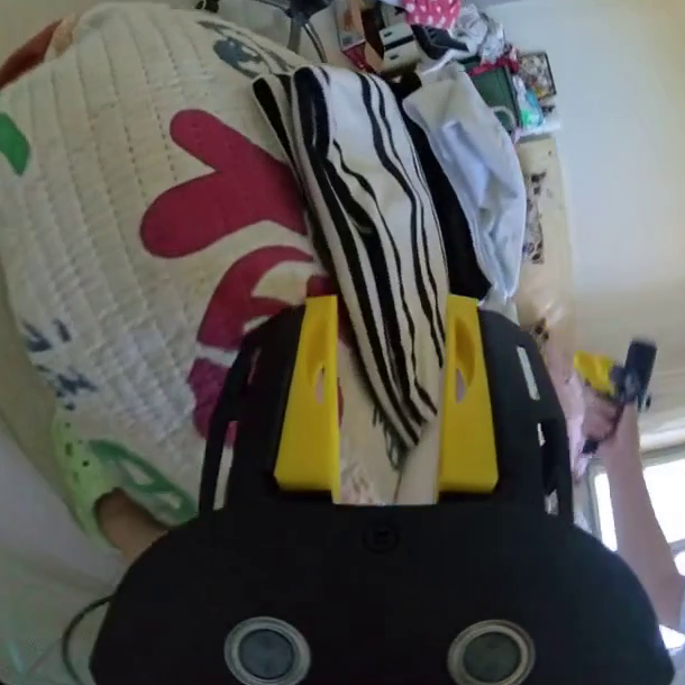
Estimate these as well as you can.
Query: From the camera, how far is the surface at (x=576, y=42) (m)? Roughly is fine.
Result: Roughly 0.96 m.
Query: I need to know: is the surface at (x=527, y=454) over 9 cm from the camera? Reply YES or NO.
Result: NO.
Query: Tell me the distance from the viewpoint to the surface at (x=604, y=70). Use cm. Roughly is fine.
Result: Roughly 96 cm.
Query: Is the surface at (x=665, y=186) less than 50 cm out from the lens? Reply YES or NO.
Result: NO.
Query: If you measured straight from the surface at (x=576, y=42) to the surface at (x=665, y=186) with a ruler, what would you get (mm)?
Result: Roughly 1094 mm.
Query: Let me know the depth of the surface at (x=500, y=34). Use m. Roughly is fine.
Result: Roughly 0.96 m.
